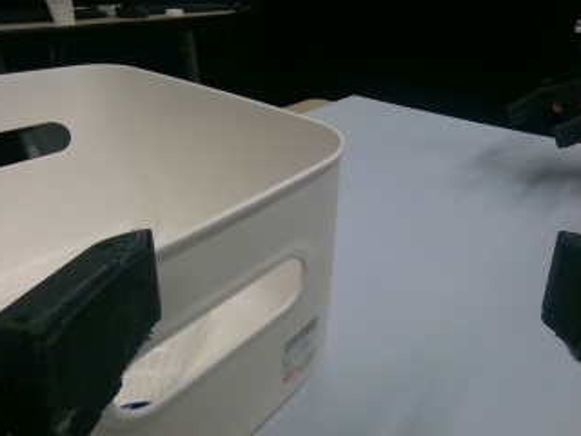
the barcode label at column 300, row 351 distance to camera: 20.6cm
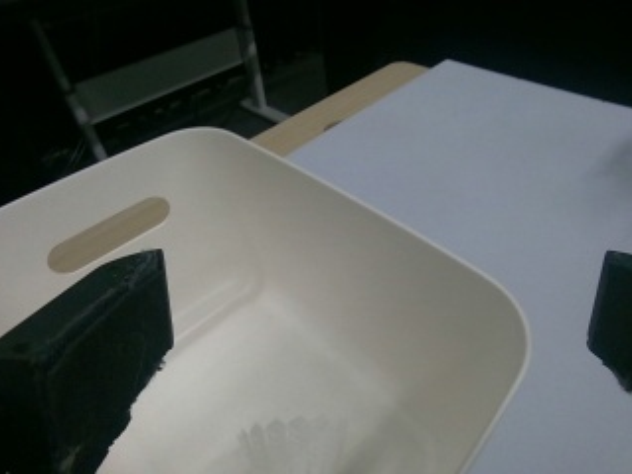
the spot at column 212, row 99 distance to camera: 225.3cm
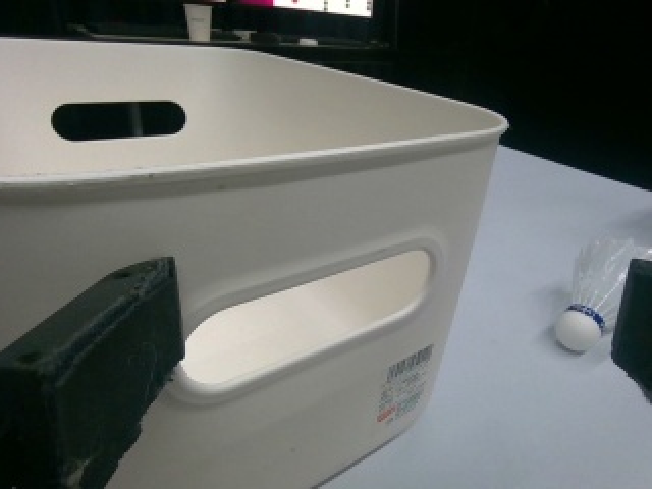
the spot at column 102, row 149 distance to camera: 31.3cm
